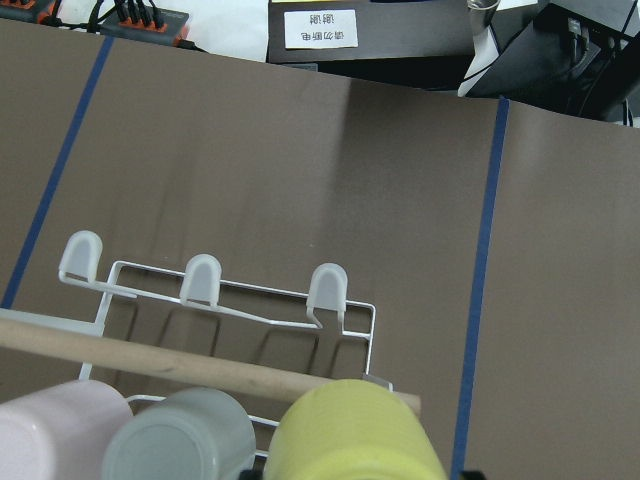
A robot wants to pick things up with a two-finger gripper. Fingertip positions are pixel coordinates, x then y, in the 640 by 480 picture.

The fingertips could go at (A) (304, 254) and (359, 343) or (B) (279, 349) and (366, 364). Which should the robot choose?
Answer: A

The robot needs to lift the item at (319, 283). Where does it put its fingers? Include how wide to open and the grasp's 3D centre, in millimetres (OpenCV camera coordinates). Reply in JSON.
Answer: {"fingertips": [[292, 292], [362, 301]], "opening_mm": 42, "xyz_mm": [4, 35, 274]}

